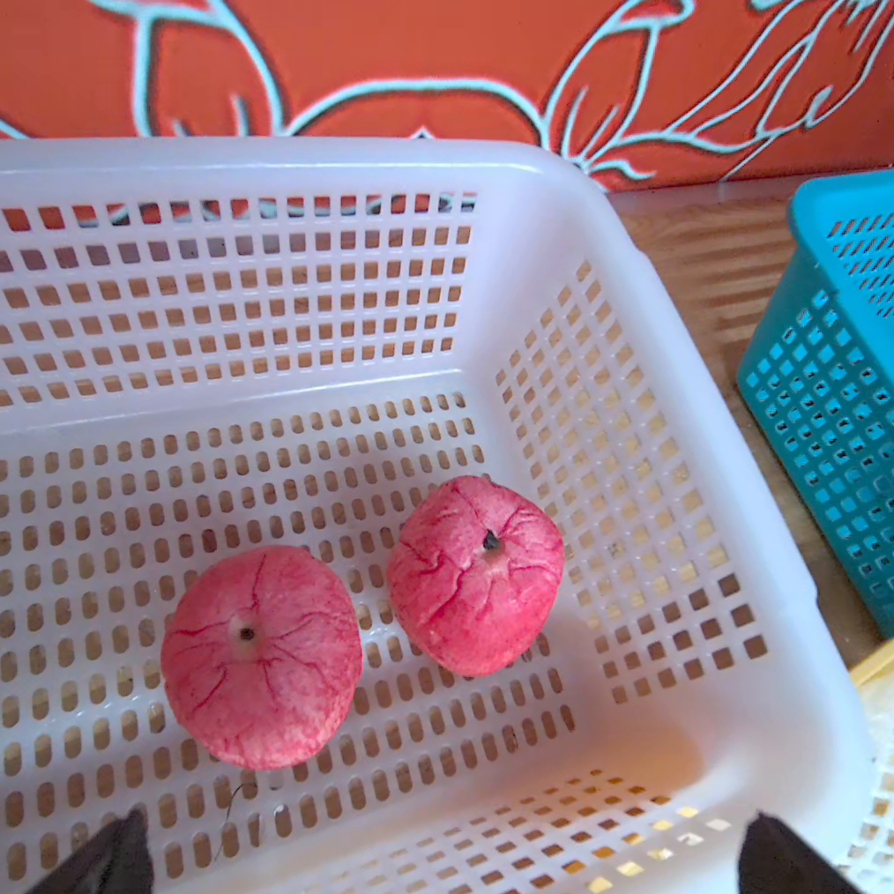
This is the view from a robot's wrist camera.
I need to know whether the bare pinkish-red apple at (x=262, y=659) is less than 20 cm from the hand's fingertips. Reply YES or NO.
YES
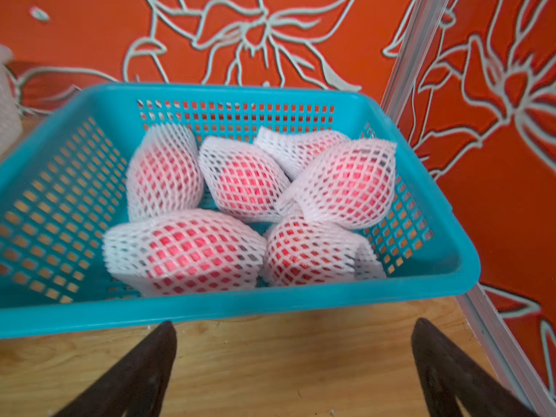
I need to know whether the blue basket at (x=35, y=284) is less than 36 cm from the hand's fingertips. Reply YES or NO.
YES
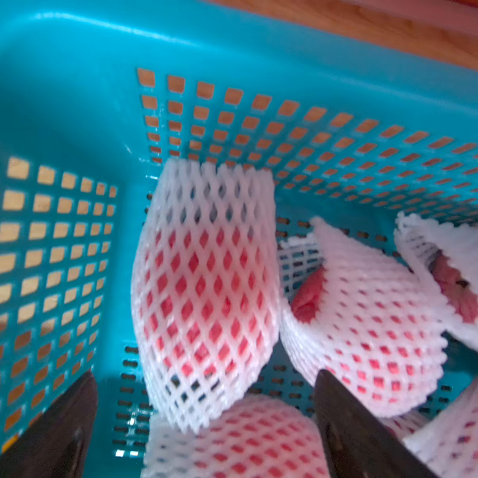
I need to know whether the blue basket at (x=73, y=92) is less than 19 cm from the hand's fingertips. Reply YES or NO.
YES
